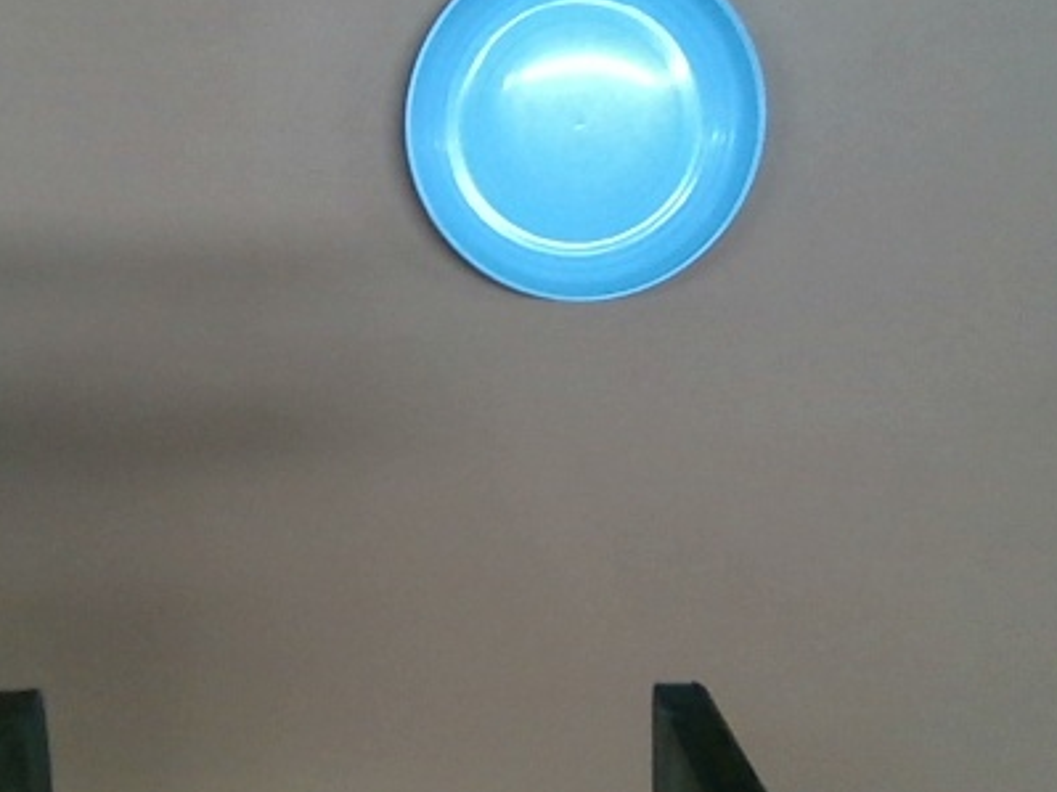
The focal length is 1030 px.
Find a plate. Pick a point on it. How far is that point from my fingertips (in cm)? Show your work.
Where the fingertips would meet: at (354, 700), depth ≈ 16.4 cm
Plate: at (584, 109), depth ≈ 57.4 cm
Forward = object depth − fingertip depth = 57.4 − 16.4 = 41.0 cm
Right of the fingertips ≈ 10.1 cm
Down from the fingertips ≈ -18.2 cm
Total distance = √(forward² + right² + down²) = √(41.0² + 10.1² + (-18.2)²) = 46.0 cm
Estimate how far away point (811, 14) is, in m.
0.57
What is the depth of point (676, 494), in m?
0.62
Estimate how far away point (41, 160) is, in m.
0.59
